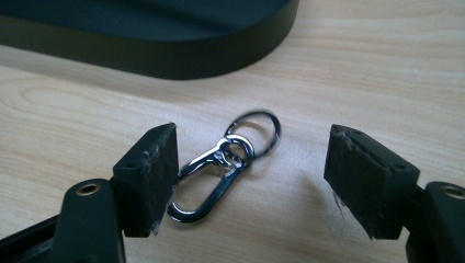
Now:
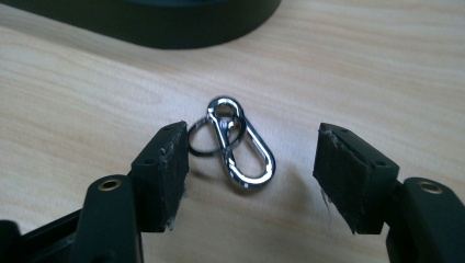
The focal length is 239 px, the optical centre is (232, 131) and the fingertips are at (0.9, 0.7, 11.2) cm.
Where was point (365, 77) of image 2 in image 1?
[391, 89]
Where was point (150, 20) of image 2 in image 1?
[170, 54]
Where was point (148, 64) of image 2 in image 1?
[169, 96]
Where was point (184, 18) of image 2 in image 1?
[203, 49]
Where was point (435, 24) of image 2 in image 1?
[459, 28]
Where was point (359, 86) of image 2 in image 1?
[386, 99]
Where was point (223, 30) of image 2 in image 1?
[240, 56]
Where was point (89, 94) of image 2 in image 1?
[115, 132]
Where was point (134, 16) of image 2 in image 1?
[154, 53]
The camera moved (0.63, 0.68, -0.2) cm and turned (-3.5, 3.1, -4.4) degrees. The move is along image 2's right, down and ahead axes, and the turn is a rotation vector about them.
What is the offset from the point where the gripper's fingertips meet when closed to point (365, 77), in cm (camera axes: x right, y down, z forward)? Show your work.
Match in image 1: (391, 89)
Lens distortion: small
Corrected for the turn = (391, 89) rotated by (3.5, -3.1, 4.4) degrees = (378, 87)
Shift in x = 378 − 365 = 13 px
Pixels from centre = 378 − 232 = 146 px
Depth = (focal length × move right − pixels from centre × move ahead) / shift = (239 × 0.63 − 146 × (-0.2)) / 13 = (150.57 − (-29.2)) / 13 = 179.77 / 13 = 13.8 cm
Right of the camera = (x − centre x) × depth / focal length = (365 − 232) × 13.8 / 239 = 7.7 cm
Down from the camera = (y − centre y) × depth / focal length = (77 − 131) × 13.8 / 239 = -3.1 cm
From the fingertips = (right, down, depth) − fingertips = (7.7, -3.1, 13.8) − (0.9, 0.7, 11.2) = (6.8, -3.8, 2.6) cm
If I closed now, would that point be between the fingertips? no
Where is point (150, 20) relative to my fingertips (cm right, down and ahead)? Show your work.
Match in image 1: (170, 54)
Lens distortion: small
Corrected for the turn = (170, 54) rotated by (3.5, -3.1, 4.4) degrees = (161, 31)
Shift in x = 161 − 150 = 11 px
Pixels from centre = 161 − 232 = -71 px
Depth = (focal length × move right − pixels from centre × move ahead) / shift = (239 × 0.63 − (-71) × (-0.2)) / 11 = (150.57 − 14.2) / 11 = 136.37 / 11 = 12.4 cm
Right of the camera = (x − centre x) × depth / focal length = (150 − 232) × 12.4 / 239 = -4.3 cm
Down from the camera = (y − centre y) × depth / focal length = (20 − 131) × 12.4 / 239 = -5.8 cm
From the fingertips = (right, down, depth) − fingertips = (-4.3, -5.8, 12.4) − (0.9, 0.7, 11.2) = (-5.2, -6.5, 1.2) cm
If I closed now, would that point be between the fingertips? no
